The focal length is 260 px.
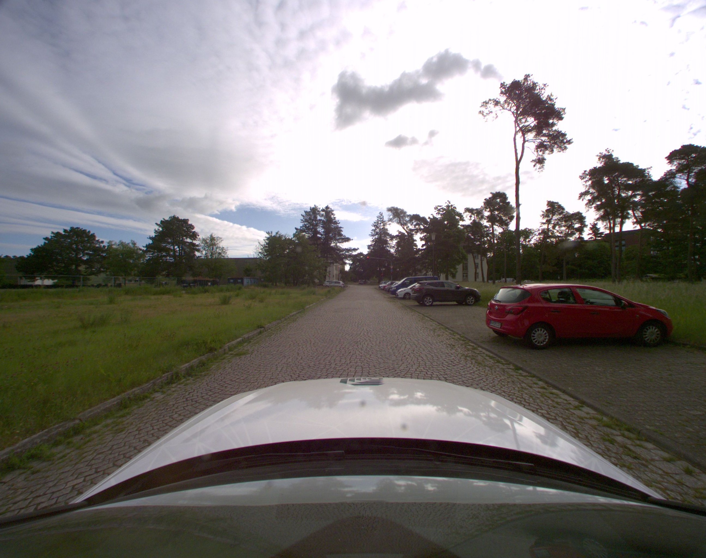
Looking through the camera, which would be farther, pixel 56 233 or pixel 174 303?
pixel 56 233

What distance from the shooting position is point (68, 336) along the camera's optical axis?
6.66m

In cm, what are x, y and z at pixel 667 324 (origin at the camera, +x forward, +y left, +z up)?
(606, -710, -107)

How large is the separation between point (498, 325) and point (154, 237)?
84.0 m

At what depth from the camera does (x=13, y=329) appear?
27.4 feet

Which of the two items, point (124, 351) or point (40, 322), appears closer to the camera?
point (124, 351)

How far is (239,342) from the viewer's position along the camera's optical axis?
6.83m

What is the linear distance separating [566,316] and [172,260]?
84776 millimetres

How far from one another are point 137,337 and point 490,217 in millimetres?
52231

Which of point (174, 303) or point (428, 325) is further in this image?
point (174, 303)

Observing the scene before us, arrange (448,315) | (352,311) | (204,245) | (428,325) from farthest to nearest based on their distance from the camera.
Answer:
(204,245) → (352,311) → (448,315) → (428,325)

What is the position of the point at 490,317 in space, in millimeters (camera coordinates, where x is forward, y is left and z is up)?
(6995, -3518, -1041)

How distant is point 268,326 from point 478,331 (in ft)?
22.5

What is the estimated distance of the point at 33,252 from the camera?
2751 inches

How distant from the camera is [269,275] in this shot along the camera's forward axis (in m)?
48.2

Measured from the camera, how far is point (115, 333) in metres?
7.13

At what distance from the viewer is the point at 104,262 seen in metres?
70.5

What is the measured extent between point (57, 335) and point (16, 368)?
441cm

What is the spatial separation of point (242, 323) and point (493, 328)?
7.44 m

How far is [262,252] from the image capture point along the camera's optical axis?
4542cm

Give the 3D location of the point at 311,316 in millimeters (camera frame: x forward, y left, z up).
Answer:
(11762, 2056, -1712)

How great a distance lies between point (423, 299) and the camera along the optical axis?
16.2 m

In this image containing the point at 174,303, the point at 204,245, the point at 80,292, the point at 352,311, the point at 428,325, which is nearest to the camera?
the point at 428,325
